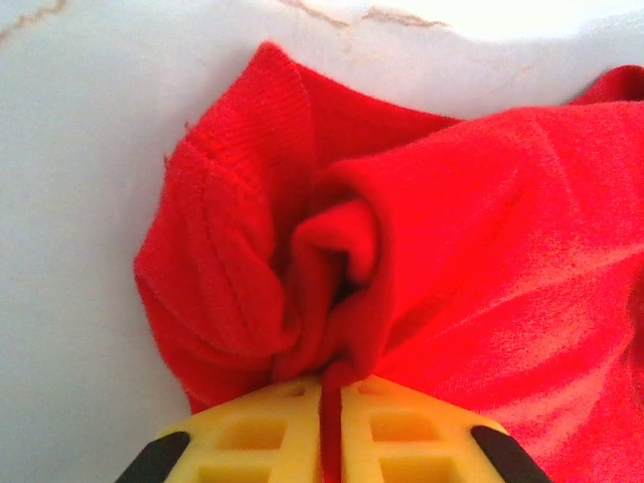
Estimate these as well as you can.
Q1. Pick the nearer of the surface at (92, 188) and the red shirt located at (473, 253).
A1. surface at (92, 188)

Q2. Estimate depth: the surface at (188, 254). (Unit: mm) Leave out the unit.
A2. 67

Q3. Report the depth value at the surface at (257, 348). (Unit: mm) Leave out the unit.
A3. 71

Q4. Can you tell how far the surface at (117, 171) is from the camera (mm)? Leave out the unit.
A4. 64

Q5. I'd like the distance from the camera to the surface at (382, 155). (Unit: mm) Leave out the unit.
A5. 76

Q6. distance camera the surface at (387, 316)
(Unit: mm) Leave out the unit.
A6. 75

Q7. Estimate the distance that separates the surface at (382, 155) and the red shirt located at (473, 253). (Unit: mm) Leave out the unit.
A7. 30

